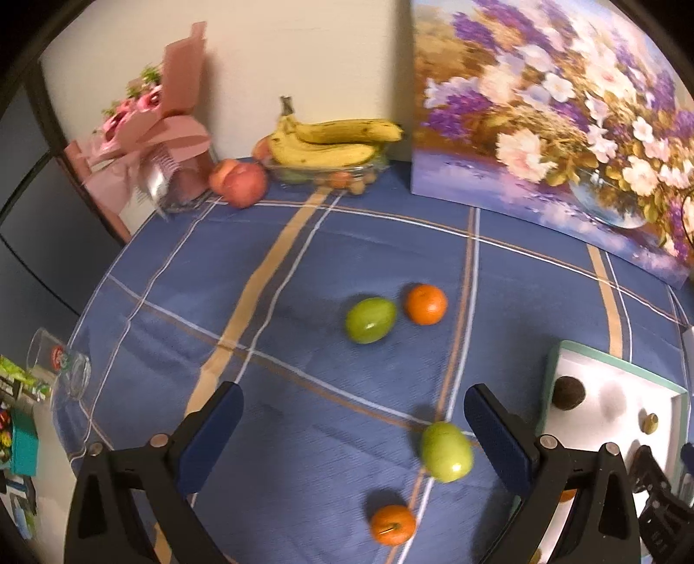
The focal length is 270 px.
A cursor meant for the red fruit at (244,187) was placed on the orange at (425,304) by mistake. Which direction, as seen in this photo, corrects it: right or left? Left.
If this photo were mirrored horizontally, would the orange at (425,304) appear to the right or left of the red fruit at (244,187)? Left.
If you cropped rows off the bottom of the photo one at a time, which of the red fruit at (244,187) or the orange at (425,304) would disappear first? The orange.
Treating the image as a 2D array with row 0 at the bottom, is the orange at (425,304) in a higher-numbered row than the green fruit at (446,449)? Yes.
